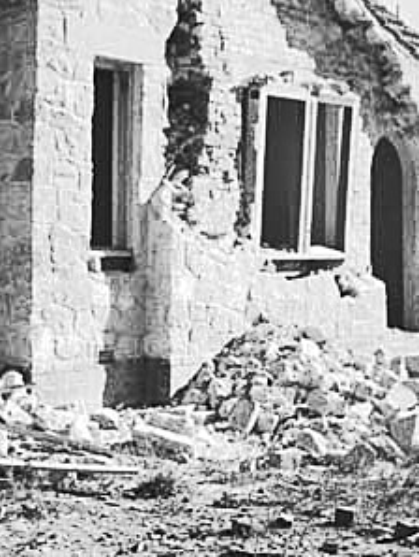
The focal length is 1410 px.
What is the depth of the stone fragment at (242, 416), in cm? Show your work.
Endpoints: (251, 399), (237, 431)
True span ~ 29.2 cm
Span in pixels = sqrt((251 - 237)**2 + (431 - 399)**2) = 35 px
Distance = focal length * true span / span in pixels = 1410 * 29.2 / 35 = 1176.3 cm
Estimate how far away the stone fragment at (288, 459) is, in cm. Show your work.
Endpoints: (271, 460), (301, 460)
True span ~ 22.3 cm
Span in pixels = 301 - 271 = 30 px
Distance = focal length * true span / span in pixels = 1410 * 22.3 / 30 = 1048.1 cm
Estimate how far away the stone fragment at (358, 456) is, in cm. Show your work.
Endpoints: (342, 472), (371, 444)
True span ~ 29.8 cm
Span in pixels = sqrt((371 - 342)**2 + (472 - 444)**2) = 40 px
Distance = focal length * true span / span in pixels = 1410 * 29.8 / 40 = 1050.5 cm
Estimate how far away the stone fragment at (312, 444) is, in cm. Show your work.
Endpoints: (297, 433), (328, 452)
True span ~ 27.8 cm
Span in pixels = sqrt((328 - 297)**2 + (452 - 433)**2) = 36 px
Distance = focal length * true span / span in pixels = 1410 * 27.8 / 36 = 1088.8 cm
